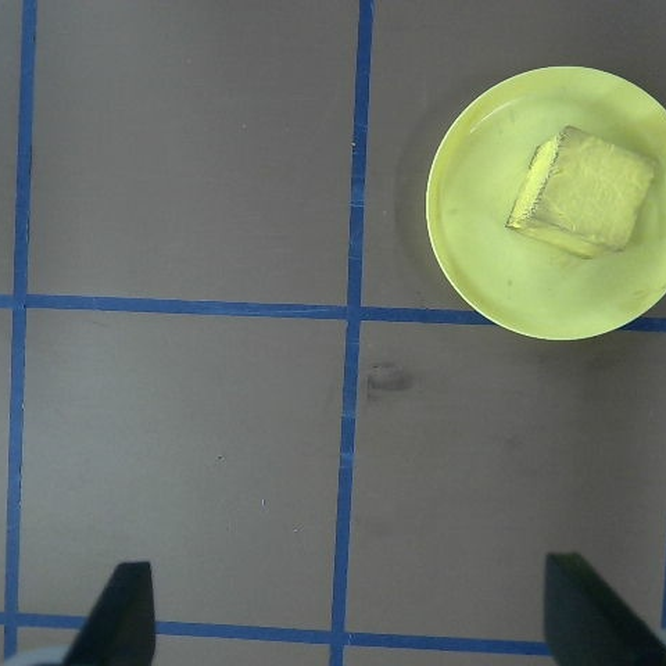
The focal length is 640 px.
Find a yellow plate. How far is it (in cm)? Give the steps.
Pixel: (540, 292)
Edges: (563, 67), (563, 339)
Apparent size = 339 − 67 = 272 px
Physical size ≈ 18.4 cm
Distance = focal length × physical size ÷ apparent size = 640 × 18.4 ÷ 272 = 43.3 cm
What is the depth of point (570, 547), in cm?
46.2
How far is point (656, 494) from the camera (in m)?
0.459
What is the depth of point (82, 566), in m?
0.475
